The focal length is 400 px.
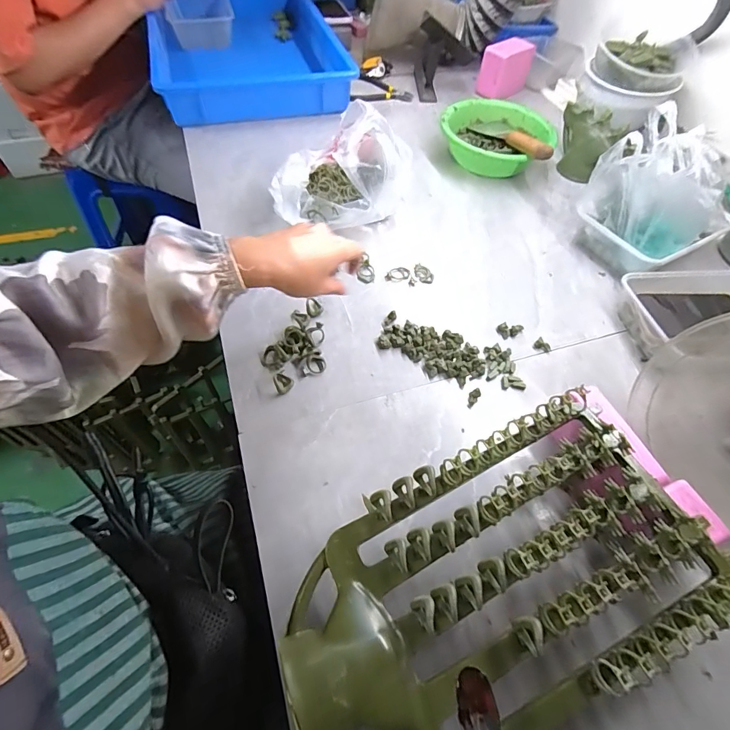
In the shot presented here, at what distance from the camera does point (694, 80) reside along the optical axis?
28.94 inches

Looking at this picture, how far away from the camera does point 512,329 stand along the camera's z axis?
1.750 feet

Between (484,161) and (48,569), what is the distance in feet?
2.52

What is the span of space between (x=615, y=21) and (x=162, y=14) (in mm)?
1054

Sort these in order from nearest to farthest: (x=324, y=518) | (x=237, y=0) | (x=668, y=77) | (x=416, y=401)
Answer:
(x=324, y=518) < (x=416, y=401) < (x=668, y=77) < (x=237, y=0)

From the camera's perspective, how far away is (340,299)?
1.811 feet

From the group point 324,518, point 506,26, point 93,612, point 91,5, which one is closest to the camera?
point 93,612

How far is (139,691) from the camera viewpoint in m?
0.26

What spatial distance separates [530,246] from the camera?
2.094 feet

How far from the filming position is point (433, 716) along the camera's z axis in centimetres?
27.3

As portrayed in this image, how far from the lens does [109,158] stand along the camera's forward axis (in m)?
1.01

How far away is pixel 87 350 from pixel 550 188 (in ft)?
2.50

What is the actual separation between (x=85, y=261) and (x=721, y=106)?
1034 millimetres

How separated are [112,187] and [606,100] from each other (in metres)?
1.23

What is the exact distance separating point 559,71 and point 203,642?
1.22m

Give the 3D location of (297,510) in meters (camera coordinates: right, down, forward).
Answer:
(-0.066, 0.141, 0.393)

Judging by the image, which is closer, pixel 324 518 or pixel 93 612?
pixel 93 612

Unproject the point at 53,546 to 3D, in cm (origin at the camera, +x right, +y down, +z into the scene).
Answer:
(-21.1, 12.3, 27.4)

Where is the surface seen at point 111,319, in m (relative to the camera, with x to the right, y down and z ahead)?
(-0.199, -0.036, 0.318)

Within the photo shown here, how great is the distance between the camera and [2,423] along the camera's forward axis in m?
0.30

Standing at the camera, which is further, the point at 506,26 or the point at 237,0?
the point at 237,0

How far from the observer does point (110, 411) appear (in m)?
0.87

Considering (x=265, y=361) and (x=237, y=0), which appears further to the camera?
(x=237, y=0)
